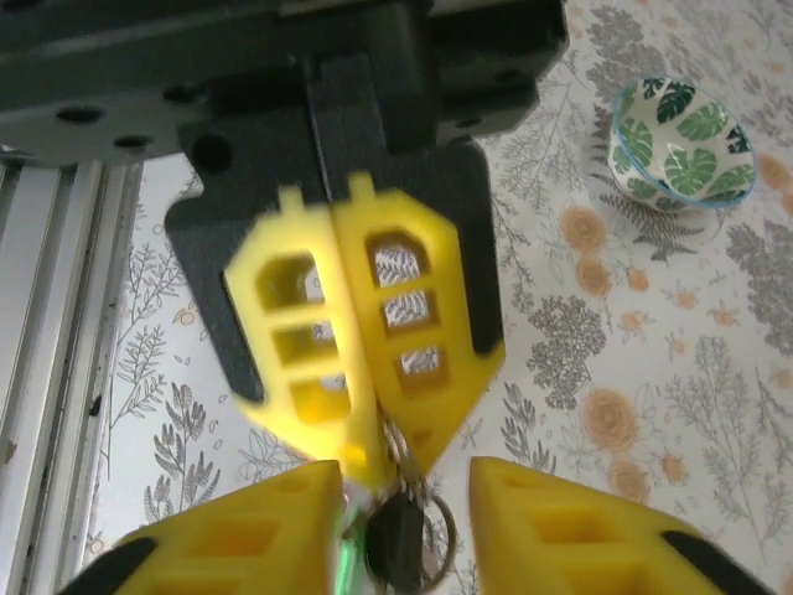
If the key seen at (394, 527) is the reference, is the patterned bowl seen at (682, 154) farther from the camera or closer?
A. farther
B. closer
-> A
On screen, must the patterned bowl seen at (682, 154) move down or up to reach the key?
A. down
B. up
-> A
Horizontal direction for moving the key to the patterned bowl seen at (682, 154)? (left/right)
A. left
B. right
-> B
